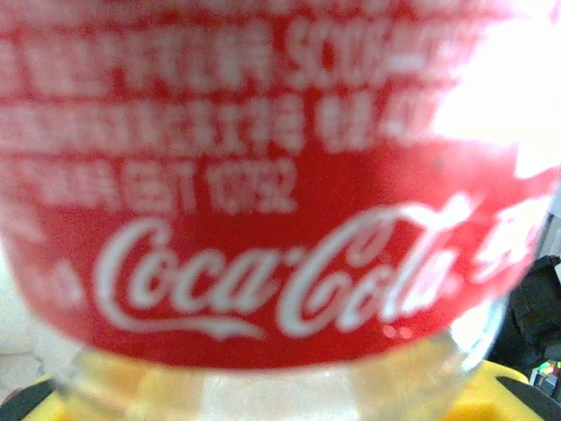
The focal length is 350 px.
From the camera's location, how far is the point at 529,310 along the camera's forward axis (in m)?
0.350

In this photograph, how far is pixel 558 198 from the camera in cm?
62.0

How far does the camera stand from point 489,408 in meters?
0.054

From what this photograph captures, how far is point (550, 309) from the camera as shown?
332 millimetres

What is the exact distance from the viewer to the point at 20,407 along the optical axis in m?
0.054

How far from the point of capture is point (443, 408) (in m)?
0.058

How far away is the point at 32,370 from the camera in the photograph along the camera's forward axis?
1.185ft

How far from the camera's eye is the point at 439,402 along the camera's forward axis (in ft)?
0.191
